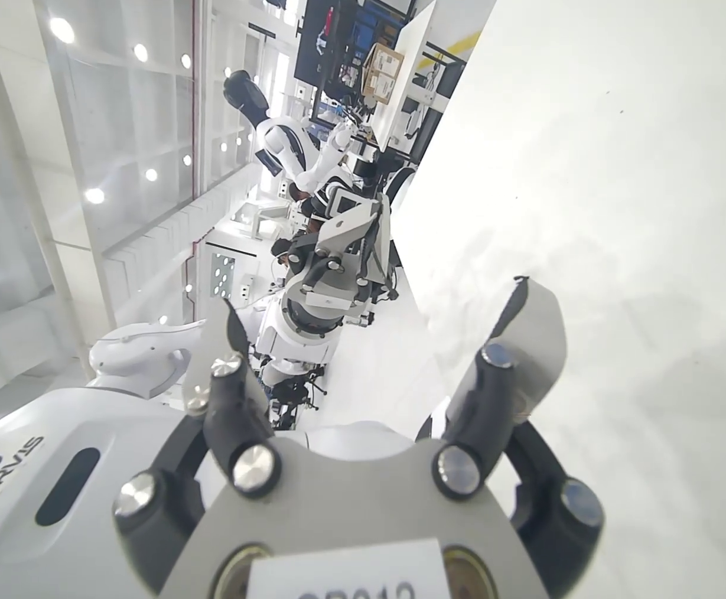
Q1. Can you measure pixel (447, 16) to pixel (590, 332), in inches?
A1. 155.4

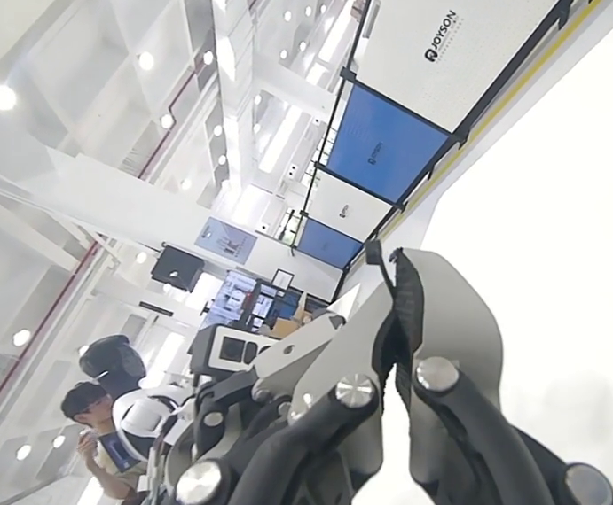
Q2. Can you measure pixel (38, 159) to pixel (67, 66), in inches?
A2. 50.3

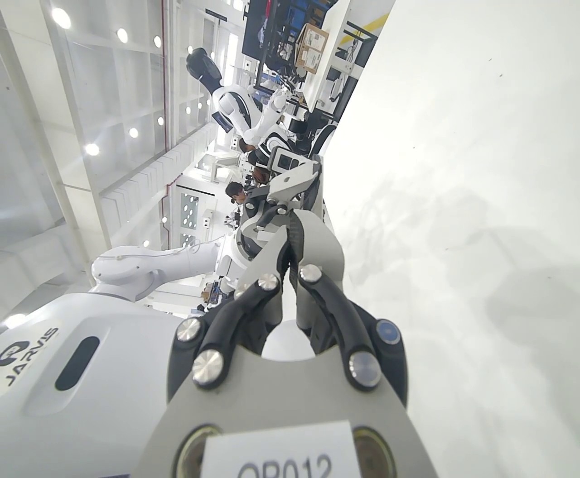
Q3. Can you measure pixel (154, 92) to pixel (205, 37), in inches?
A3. 76.6

